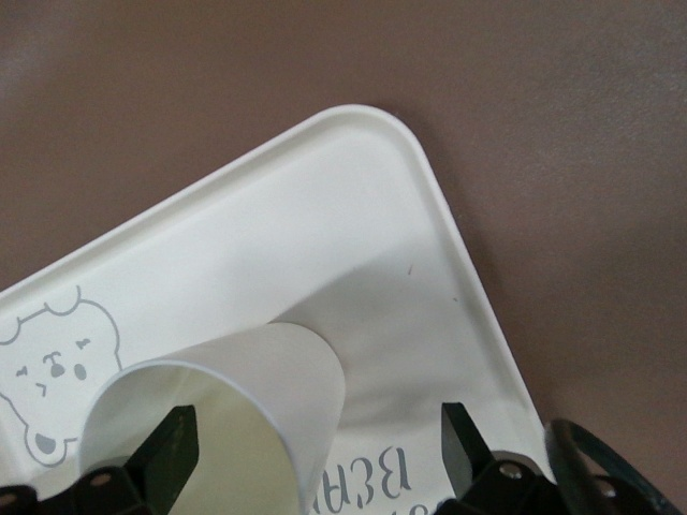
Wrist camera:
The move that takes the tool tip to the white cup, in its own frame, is 0.013 m to the left, 0.025 m up and 0.037 m back.
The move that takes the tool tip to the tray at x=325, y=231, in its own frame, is 0.002 m to the right, 0.069 m up and 0.032 m forward.
